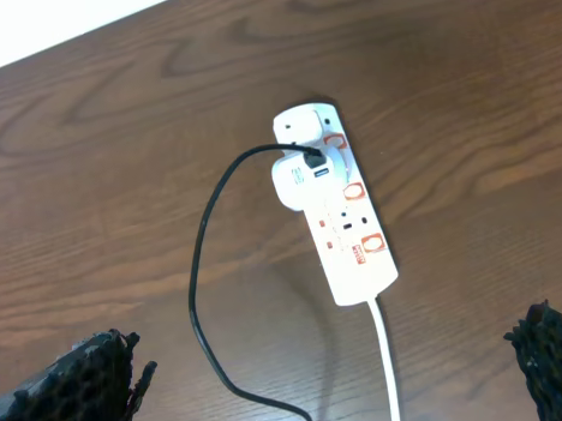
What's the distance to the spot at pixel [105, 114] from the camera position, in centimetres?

48.5 cm.

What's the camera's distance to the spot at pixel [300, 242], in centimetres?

40.7 cm.

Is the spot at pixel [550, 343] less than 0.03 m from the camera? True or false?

False.

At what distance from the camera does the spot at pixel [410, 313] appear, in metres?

0.372 m.

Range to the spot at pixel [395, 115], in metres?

0.407 m.

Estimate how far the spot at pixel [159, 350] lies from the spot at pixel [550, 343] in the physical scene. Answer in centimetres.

41.1 cm.

